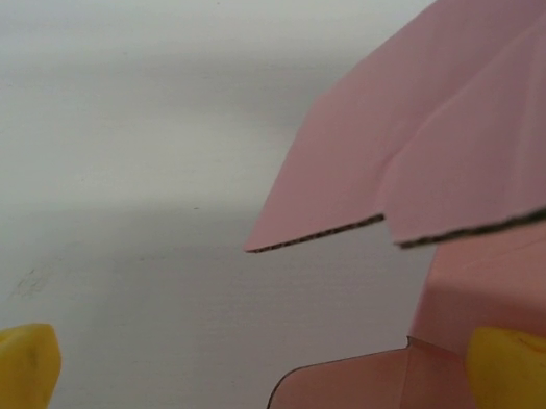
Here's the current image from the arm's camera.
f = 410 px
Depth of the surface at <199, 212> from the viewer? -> 18.1 centimetres
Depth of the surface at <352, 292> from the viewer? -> 17.2 centimetres
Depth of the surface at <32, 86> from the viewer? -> 20.1 centimetres
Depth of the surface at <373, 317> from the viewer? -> 16.9 centimetres
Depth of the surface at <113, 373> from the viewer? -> 15.1 centimetres
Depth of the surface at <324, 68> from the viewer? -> 22.1 centimetres
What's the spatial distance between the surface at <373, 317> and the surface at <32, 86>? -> 19.8 centimetres
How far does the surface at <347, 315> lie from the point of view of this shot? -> 16.8 centimetres
